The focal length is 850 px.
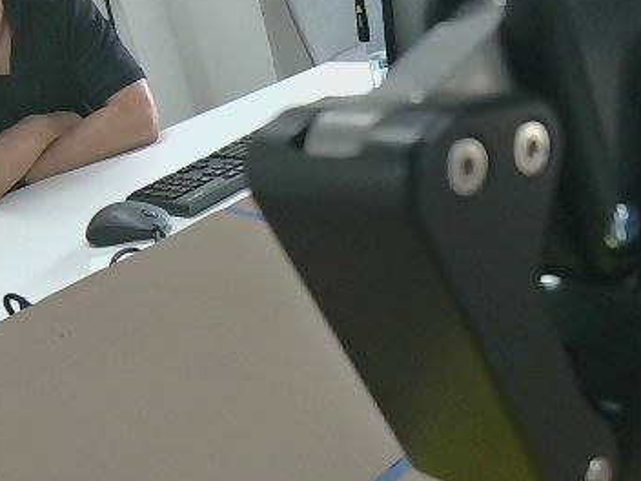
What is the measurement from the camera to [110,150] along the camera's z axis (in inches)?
55.20

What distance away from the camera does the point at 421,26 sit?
0.344ft

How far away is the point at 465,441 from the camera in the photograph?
0.108m

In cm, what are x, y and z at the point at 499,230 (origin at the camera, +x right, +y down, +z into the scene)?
(1.9, -0.1, 9.1)

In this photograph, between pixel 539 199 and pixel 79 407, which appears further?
pixel 79 407

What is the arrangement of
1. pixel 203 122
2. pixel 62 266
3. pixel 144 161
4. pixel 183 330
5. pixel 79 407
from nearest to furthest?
pixel 79 407 → pixel 183 330 → pixel 62 266 → pixel 144 161 → pixel 203 122

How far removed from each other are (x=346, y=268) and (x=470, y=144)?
0.069 feet

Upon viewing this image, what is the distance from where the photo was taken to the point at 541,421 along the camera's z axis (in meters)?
0.102

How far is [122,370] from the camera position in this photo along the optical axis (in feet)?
1.897

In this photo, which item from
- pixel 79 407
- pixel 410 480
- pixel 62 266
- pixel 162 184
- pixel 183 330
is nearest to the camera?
pixel 410 480

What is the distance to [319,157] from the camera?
91mm

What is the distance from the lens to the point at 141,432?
50.3 centimetres

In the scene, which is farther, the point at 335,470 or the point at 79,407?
the point at 79,407

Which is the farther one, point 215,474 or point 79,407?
point 79,407

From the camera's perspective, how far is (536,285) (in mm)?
97

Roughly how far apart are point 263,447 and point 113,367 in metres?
0.167

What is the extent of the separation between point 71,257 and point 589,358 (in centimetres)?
98.6

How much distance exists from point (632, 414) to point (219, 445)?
1.267 feet

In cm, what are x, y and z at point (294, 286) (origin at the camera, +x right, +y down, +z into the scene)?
(-2.0, 3.5, 63.9)

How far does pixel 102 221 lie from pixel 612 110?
3.323 feet

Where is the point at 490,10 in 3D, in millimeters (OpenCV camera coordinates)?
(20, -26, 98)

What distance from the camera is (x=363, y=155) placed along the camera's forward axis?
0.087m

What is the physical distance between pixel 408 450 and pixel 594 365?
0.029 m
